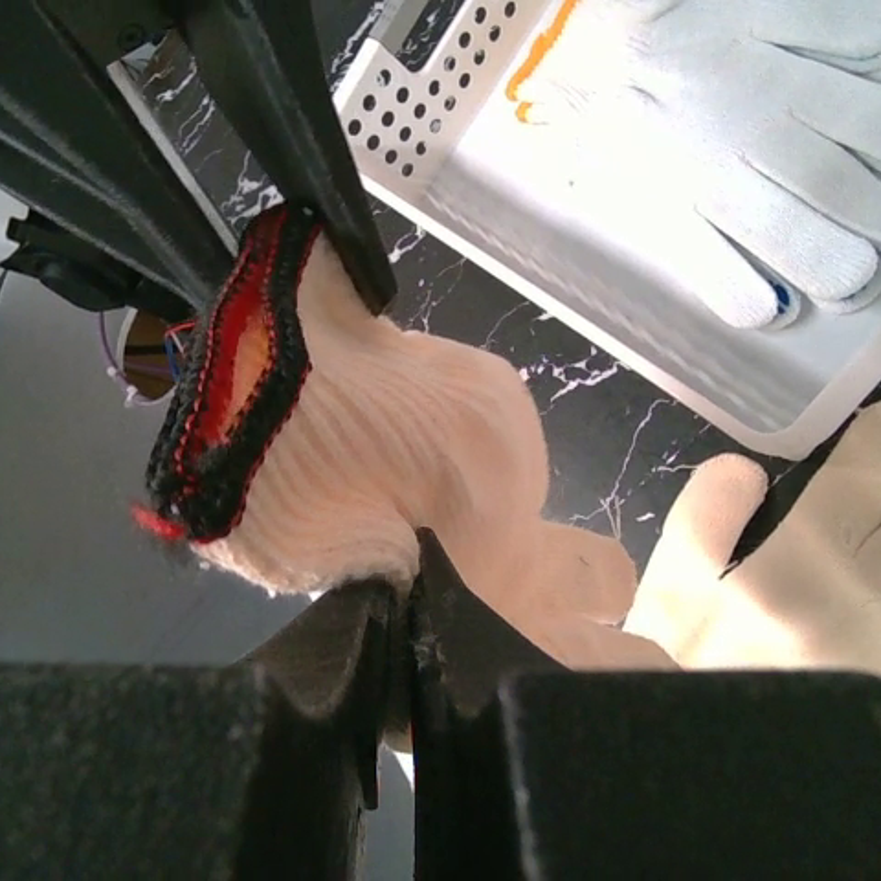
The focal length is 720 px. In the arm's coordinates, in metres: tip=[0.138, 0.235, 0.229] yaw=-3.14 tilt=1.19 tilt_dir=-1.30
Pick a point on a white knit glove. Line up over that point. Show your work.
White knit glove: pixel (852, 586)
Going straight down, the gripper lands at: (404, 543)
Offset right in the image: about 0.070 m
Offset up in the image: about -0.001 m
Image right, in the arm's axes = (cos(yaw), sin(yaw)) = (cos(-3.14), sin(-3.14)) = (-1.000, -0.002)
Image up, in the arm's axes = (-sin(yaw), cos(yaw)) = (0.002, -1.000)
Move = offset right * image right + offset up * image up = 0.070 * (-1.000, -0.002) + (-0.001) * (0.002, -1.000) = (-0.070, 0.001) m
Goal = tip + move = (0.138, 0.235) + (-0.070, 0.001) = (0.068, 0.236) m
Length of the move = sqrt((-0.070)^2 + 0.001^2) = 0.070 m
Lined up to begin with (within 0.02 m)? 0.070 >= 0.02, so no
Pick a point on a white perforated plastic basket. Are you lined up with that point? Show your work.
White perforated plastic basket: pixel (437, 138)
Going straight down, the gripper lands at: (404, 543)
Offset right in the image: about -0.108 m (measured in the arm's xy plane; from this camera angle, the point appears right of the landing spot)
Offset up in the image: about 0.260 m
Image right, in the arm's axes = (cos(yaw), sin(yaw)) = (cos(-3.14), sin(-3.14)) = (-1.000, -0.002)
Image up, in the arm's axes = (-sin(yaw), cos(yaw)) = (0.002, -1.000)
Move = offset right * image right + offset up * image up = -0.108 * (-1.000, -0.002) + 0.260 * (0.002, -1.000) = (0.109, -0.260) m
Goal = tip + move = (0.138, 0.235) + (0.109, -0.260) = (0.247, -0.025) m
Length of the move = sqrt(0.109^2 + (-0.260)^2) = 0.282 m
Lined up (within 0.02 m)? 0.282 >= 0.02, so no
